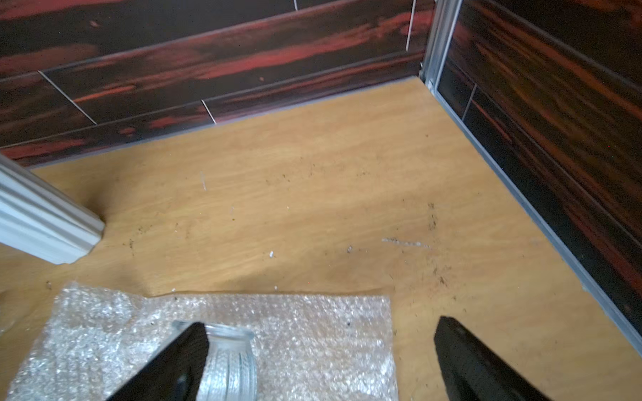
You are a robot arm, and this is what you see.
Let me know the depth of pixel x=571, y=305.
0.27 meters.
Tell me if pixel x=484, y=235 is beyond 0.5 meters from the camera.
Nope.
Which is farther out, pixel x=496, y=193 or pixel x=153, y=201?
Pixel x=153, y=201.
